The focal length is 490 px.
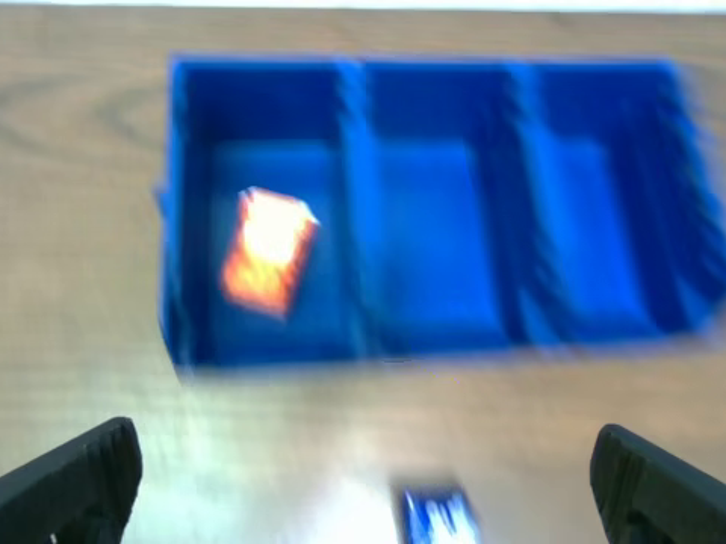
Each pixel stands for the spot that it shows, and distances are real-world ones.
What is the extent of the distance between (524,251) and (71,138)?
0.986ft

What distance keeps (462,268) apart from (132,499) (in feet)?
0.86

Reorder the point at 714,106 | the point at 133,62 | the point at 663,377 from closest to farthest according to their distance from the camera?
the point at 663,377 → the point at 133,62 → the point at 714,106

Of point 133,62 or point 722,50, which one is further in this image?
point 722,50

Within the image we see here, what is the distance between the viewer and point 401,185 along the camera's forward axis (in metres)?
0.34

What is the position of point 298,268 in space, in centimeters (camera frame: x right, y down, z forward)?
(-4.1, -0.2, 31.3)

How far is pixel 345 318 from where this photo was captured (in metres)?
0.31

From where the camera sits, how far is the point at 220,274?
30.7 cm

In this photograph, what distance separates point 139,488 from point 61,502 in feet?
0.70

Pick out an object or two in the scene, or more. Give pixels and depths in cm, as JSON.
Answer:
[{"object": "tray", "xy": [427, 68], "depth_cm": 28.6}]

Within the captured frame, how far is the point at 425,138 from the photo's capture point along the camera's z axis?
0.35 m

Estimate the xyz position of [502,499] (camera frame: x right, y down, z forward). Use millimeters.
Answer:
(82, 133, 286)

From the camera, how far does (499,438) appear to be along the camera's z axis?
0.976 ft

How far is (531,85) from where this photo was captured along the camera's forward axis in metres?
0.29

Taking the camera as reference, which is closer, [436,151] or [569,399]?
[569,399]

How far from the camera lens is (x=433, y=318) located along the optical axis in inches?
12.44

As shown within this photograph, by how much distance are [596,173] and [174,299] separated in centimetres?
31.1

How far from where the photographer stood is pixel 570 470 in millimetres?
298
